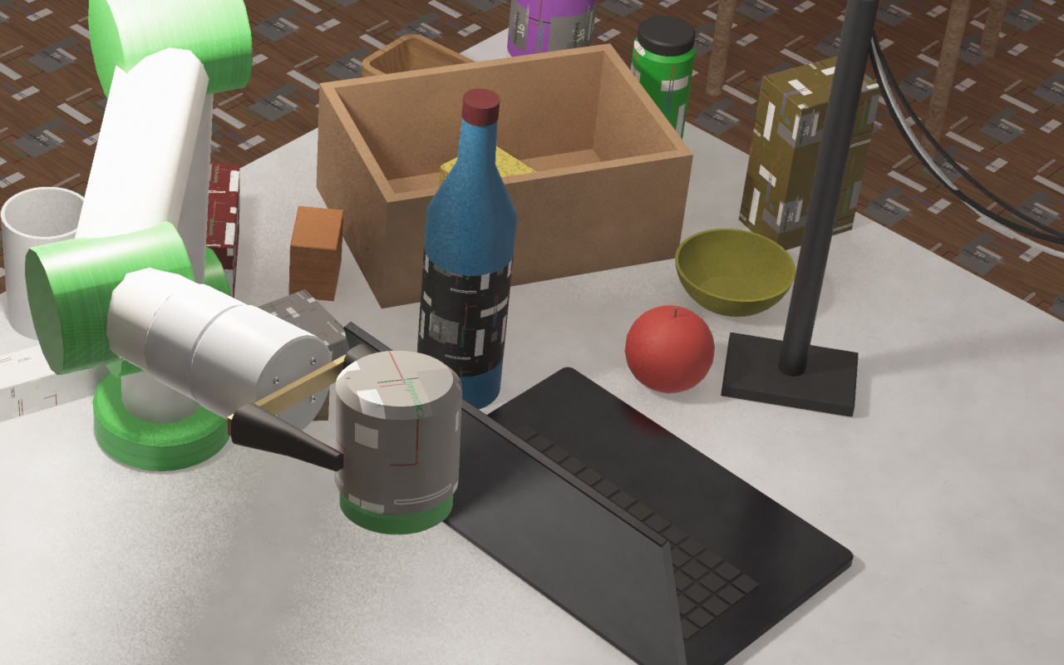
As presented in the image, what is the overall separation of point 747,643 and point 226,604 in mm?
412

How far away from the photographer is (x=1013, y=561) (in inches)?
77.97

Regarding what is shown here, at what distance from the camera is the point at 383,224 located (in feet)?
6.968

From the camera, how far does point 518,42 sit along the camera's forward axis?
2.441m

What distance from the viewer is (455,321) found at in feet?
6.590

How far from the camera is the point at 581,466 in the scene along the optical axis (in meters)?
2.009

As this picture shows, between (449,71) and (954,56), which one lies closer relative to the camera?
(449,71)

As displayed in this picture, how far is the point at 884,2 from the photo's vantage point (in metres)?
4.324

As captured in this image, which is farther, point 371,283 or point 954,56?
point 954,56

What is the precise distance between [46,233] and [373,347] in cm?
44.6

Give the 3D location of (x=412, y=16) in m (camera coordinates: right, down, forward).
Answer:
(-0.209, -0.554, 4.150)

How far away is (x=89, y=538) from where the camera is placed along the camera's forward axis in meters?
1.911

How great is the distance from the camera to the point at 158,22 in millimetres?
1702

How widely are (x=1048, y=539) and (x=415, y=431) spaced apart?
0.763 metres

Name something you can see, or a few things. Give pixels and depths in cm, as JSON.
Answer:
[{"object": "bottle", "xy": [470, 258], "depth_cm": 196.7}, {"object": "jar", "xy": [397, 441], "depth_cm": 145.0}]

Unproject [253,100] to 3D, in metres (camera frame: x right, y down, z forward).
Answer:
(-0.459, -0.381, 3.899)

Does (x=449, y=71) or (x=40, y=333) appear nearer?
(x=40, y=333)

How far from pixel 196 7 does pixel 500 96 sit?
641mm
